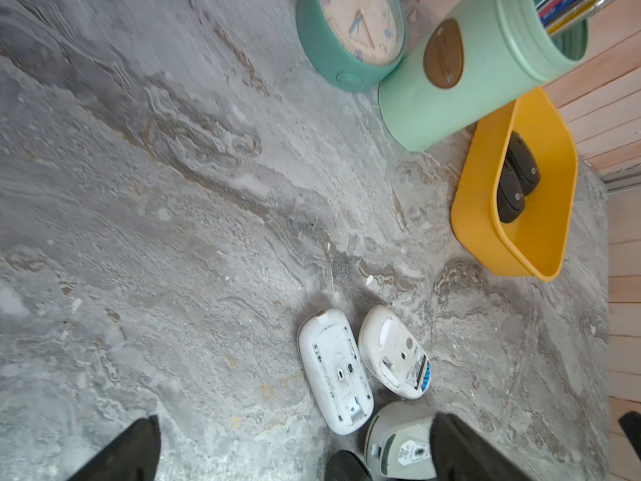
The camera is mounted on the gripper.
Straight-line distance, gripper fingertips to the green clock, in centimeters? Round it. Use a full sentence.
From the fingertips, the distance to the green clock comes to 34 cm.
